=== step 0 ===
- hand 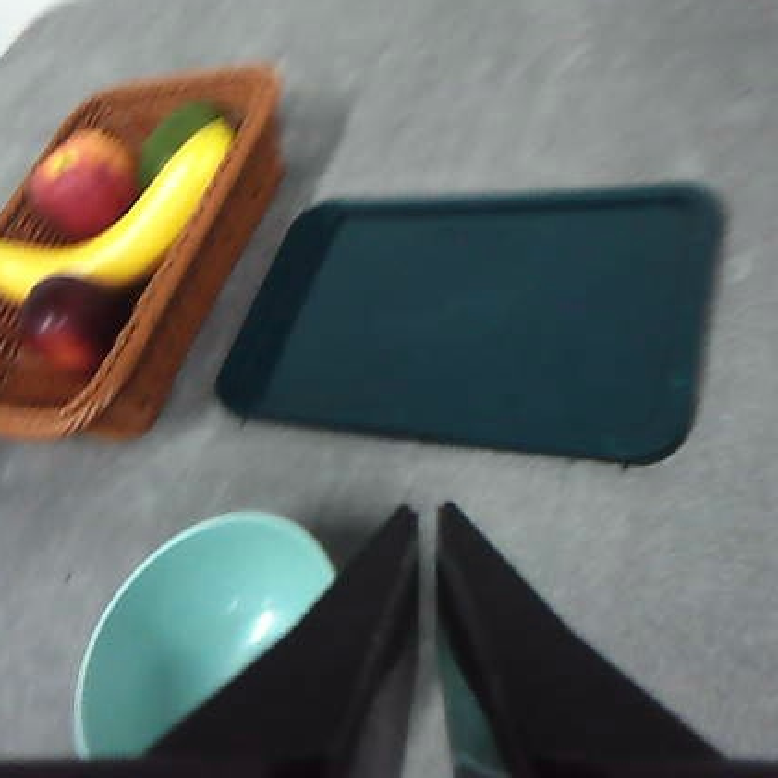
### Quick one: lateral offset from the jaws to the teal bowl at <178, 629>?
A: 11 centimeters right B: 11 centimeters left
B

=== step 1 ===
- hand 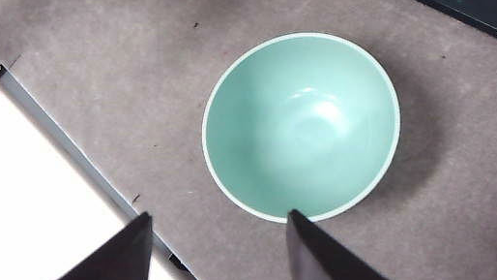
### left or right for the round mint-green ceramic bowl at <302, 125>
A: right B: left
A

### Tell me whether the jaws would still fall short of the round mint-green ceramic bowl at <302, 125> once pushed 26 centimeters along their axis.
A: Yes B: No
B

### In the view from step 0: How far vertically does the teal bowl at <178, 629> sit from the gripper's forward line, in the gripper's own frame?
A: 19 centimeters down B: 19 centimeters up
A

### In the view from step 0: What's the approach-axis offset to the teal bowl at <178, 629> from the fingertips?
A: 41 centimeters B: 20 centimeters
B

